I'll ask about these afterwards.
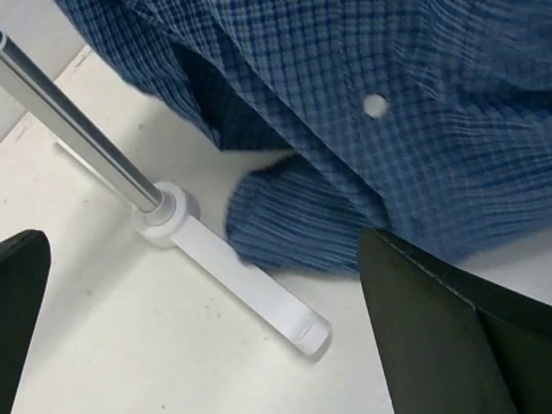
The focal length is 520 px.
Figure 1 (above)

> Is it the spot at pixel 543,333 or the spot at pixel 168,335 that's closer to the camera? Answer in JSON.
{"estimate": "spot at pixel 543,333"}
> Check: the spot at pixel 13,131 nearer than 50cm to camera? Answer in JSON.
{"estimate": false}
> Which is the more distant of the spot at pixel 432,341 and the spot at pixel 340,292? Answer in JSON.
{"estimate": "spot at pixel 340,292"}
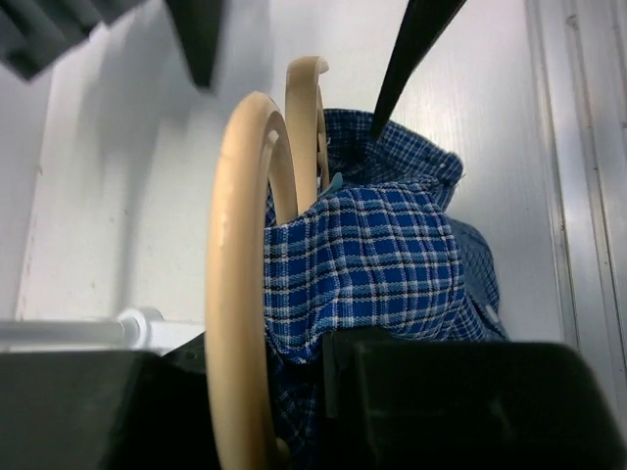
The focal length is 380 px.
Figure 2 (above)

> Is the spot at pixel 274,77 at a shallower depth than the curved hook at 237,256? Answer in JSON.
{"estimate": false}
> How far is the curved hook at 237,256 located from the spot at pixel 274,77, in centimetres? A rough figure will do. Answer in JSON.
{"estimate_cm": 44}
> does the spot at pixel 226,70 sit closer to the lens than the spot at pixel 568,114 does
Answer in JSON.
{"estimate": false}
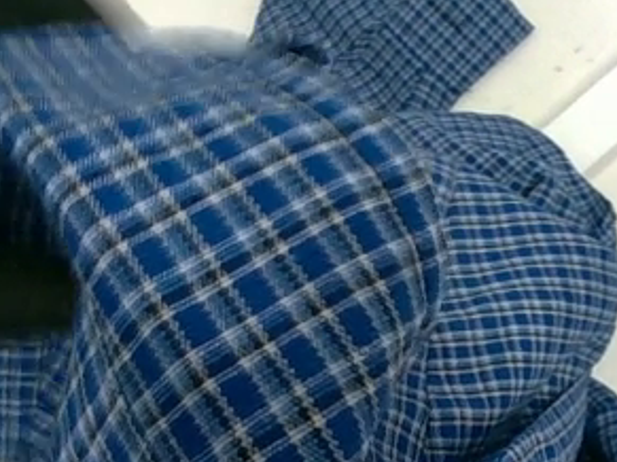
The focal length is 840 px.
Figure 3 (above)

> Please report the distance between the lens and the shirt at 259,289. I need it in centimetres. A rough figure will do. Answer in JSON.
{"estimate_cm": 11}
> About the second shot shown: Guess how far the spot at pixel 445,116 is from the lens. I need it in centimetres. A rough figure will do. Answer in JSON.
{"estimate_cm": 37}
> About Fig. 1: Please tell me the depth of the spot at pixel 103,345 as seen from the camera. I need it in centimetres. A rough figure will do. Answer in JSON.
{"estimate_cm": 46}
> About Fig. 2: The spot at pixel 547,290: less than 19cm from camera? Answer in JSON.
{"estimate": false}
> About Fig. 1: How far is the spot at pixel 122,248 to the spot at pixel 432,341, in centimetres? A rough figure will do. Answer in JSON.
{"estimate_cm": 43}
